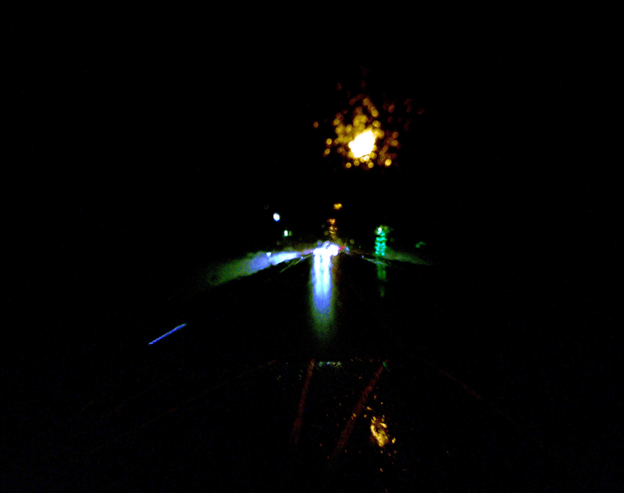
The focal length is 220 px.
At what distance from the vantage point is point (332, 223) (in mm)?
32768

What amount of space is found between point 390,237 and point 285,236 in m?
10.8

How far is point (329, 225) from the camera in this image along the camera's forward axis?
37.2 m

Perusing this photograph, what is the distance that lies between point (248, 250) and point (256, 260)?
144 centimetres

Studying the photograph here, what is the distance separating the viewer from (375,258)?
73.8 ft

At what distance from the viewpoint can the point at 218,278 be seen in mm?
8184

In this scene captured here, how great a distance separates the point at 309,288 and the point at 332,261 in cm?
1453

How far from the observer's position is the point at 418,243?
48.1ft

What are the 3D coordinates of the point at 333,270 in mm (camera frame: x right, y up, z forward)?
(1342, -1447, 14581)

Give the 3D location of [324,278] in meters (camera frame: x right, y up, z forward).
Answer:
(0.60, -1.51, 11.22)

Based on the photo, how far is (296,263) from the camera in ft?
70.4

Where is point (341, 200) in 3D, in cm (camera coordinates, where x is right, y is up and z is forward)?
(207, 356, 1629)

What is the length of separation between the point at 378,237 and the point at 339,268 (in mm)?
11669

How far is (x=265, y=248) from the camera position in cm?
1565

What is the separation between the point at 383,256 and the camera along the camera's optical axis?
23.0 meters

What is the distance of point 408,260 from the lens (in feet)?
52.7
